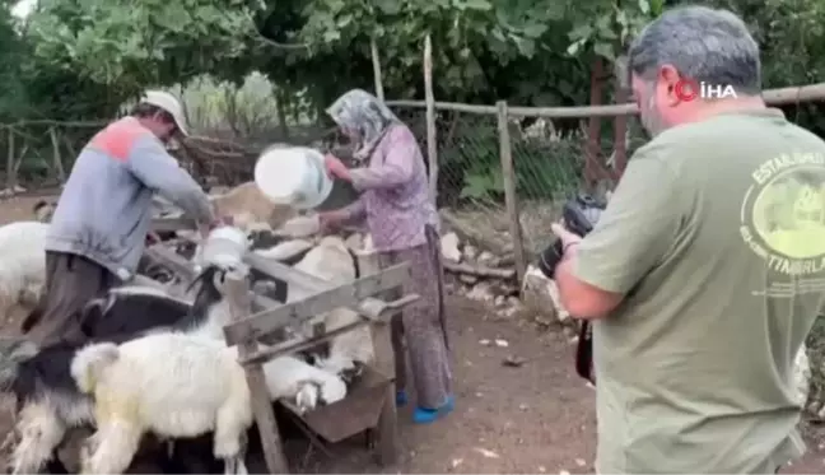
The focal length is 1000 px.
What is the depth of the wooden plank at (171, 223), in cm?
599.2
